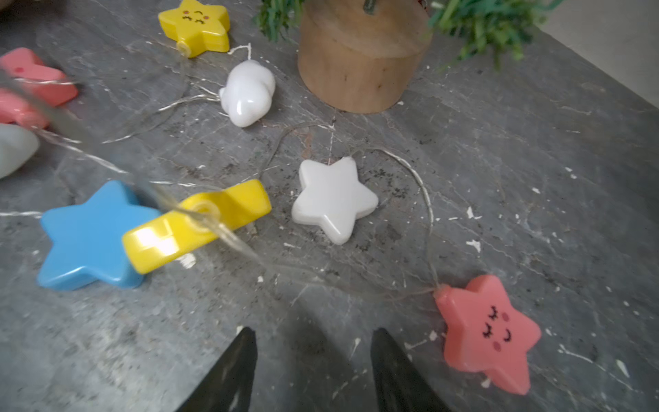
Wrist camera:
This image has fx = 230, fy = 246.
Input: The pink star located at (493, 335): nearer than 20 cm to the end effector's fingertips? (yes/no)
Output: yes
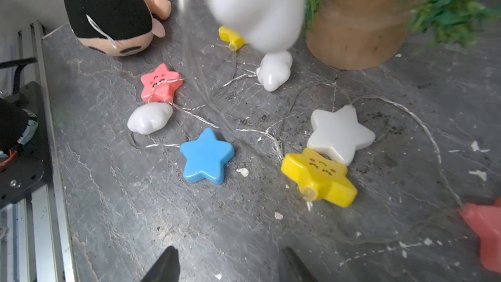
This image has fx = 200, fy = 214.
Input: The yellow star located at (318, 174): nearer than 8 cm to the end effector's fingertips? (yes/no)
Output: no
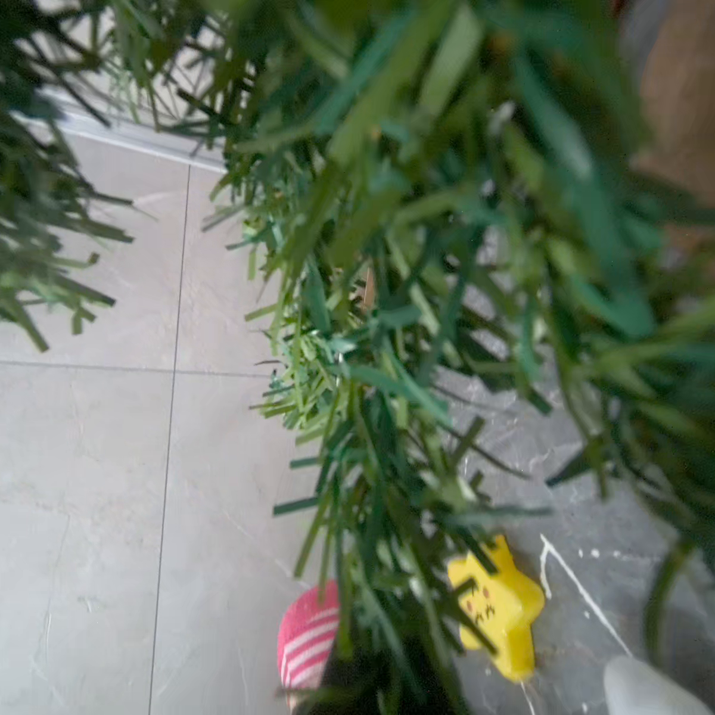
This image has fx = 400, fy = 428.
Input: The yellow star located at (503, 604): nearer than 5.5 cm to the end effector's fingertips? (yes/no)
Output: no
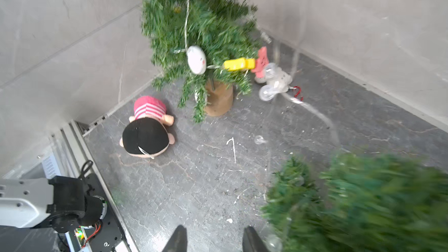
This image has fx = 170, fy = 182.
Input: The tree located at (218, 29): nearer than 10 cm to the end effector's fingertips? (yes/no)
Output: no
